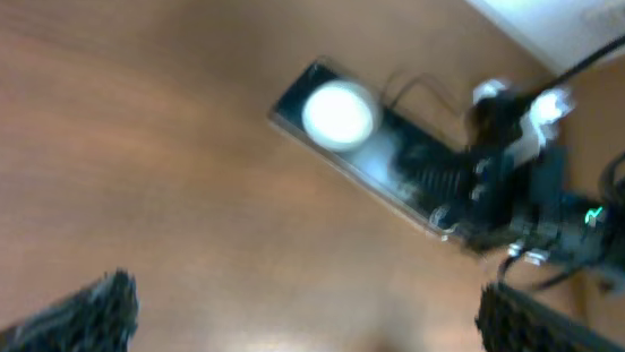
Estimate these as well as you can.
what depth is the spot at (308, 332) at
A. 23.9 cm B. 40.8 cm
B. 40.8 cm

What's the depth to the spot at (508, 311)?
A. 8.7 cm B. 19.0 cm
A. 8.7 cm

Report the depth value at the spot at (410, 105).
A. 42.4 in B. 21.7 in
B. 21.7 in

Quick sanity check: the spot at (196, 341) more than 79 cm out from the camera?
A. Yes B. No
B. No

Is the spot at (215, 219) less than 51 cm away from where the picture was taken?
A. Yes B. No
A. Yes

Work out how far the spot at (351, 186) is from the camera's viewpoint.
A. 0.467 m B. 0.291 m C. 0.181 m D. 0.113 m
A. 0.467 m

